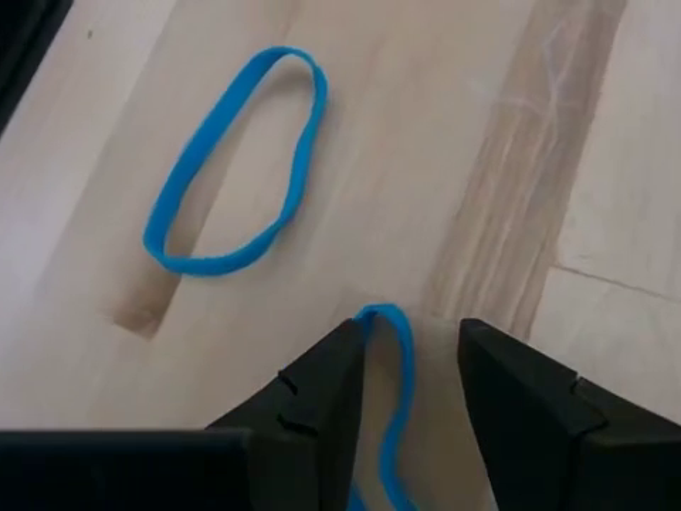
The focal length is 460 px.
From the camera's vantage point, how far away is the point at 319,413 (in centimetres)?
6.2

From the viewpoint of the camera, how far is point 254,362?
0.109m

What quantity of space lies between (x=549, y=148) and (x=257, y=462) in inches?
3.75

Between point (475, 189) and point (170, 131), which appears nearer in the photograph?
point (475, 189)

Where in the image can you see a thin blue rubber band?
(390, 391)

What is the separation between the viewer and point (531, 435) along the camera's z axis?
6.8 centimetres

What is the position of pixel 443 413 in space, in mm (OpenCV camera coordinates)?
(22, 34, 97)

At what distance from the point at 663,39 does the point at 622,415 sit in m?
0.090

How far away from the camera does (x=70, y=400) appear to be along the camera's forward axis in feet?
0.390

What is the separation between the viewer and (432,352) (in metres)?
0.100

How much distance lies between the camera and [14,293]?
13.0 cm

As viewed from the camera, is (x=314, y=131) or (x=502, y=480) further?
(x=314, y=131)

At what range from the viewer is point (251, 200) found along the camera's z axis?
118 millimetres

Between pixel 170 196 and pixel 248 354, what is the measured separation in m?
0.046

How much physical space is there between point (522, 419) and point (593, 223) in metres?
0.050

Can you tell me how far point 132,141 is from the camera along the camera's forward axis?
0.428ft

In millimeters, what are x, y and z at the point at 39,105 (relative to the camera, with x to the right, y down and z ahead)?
(-90, -45, 141)

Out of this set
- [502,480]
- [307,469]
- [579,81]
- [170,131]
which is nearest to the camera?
[307,469]
